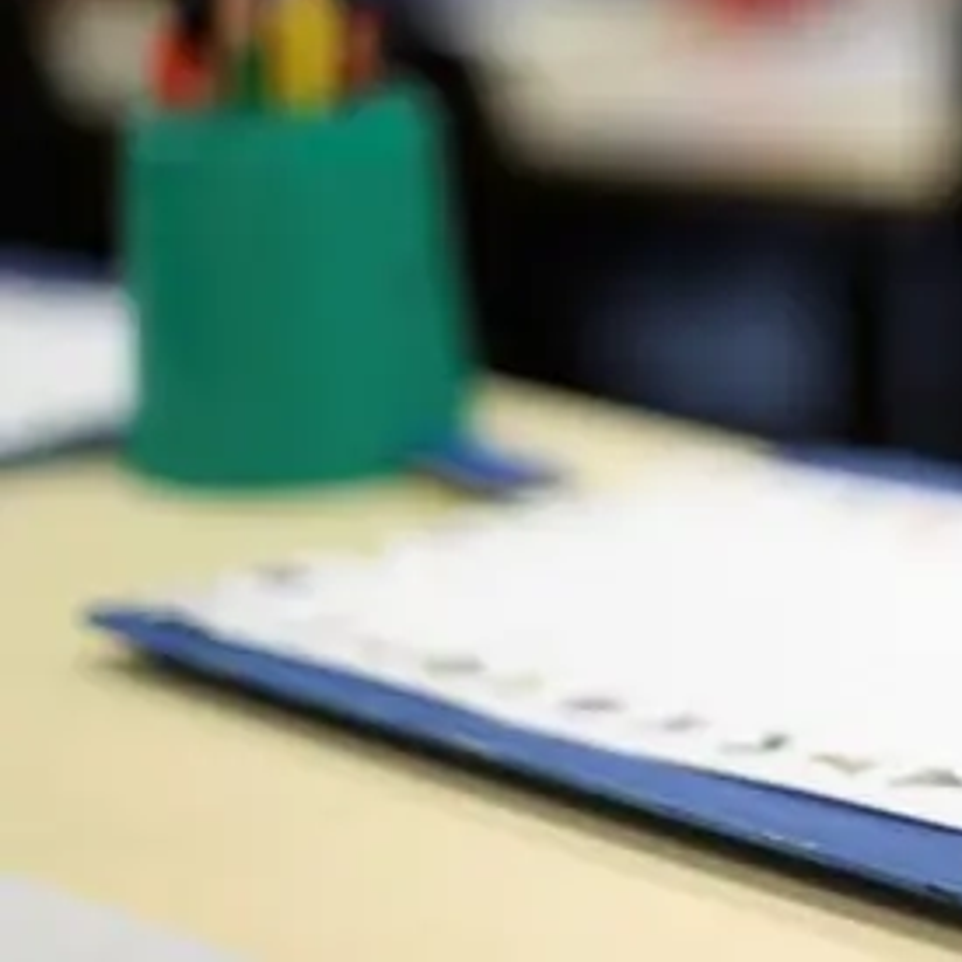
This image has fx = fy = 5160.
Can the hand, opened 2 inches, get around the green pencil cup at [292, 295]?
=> no
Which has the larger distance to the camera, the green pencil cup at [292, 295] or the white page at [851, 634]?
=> the green pencil cup
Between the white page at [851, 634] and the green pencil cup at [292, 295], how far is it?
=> 26.6 centimetres
